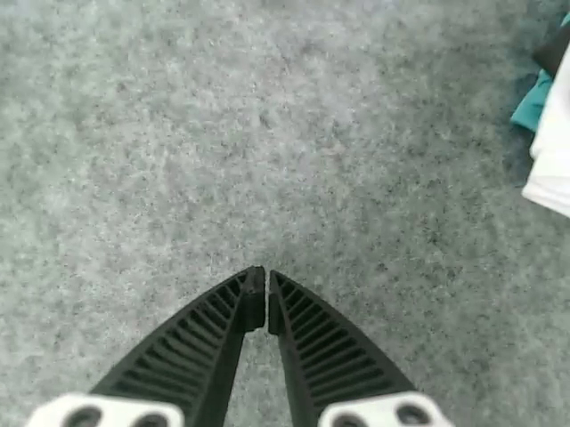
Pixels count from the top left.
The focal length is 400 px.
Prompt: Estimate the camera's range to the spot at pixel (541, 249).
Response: 5.5 in

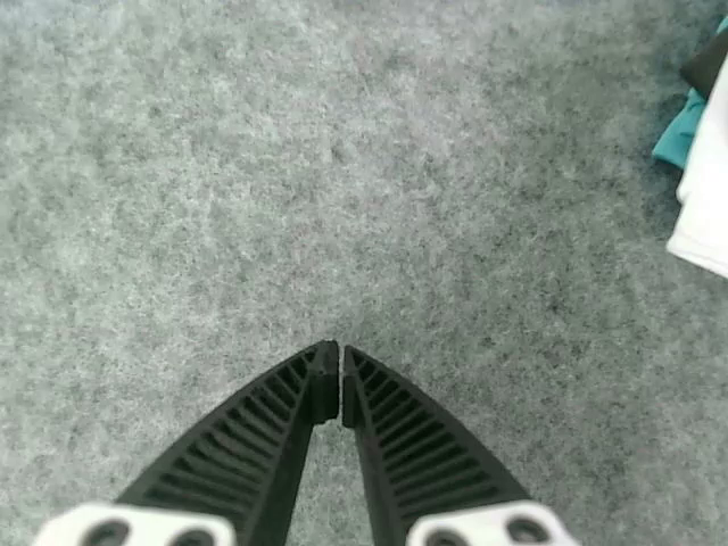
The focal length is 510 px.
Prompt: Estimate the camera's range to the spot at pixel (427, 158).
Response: 5.7 in

